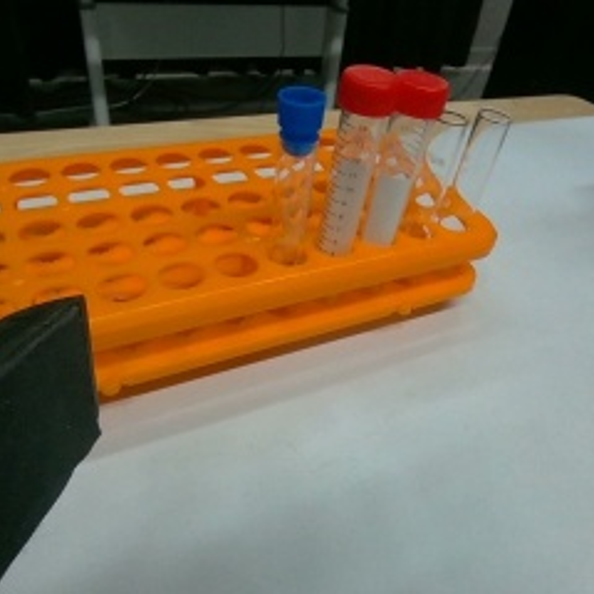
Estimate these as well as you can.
[request] What's the blue cap at (300, 100)'s width (millimeters)? A rough figure will do.
[reply] About 15 mm.
[request] Please estimate the real-world length of the blue cap at (300, 100), taking its longest visible dimension. Measure in millimeters. A rough figure will do.
[reply] About 23 mm.
[request] I'd like the distance from the camera to the blue cap at (300, 100). Measure in millimeters. A rough figure will do.
[reply] About 185 mm.
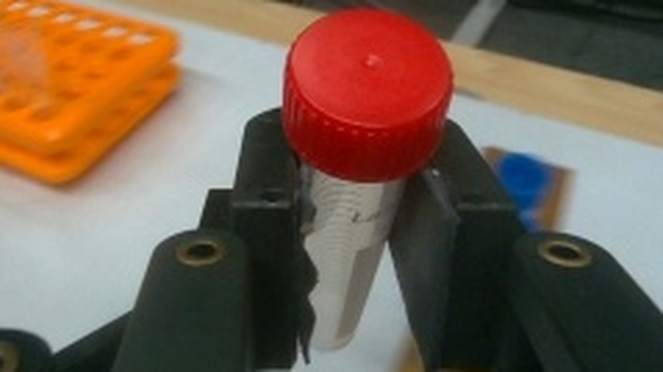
[request] What's the red cap at (367, 70)'s width (millimeters)? A rough figure will do.
[reply] About 21 mm.
[request] I'd like the distance from the camera to the red cap at (367, 70). Measure in millimeters. A rough figure will do.
[reply] About 80 mm.
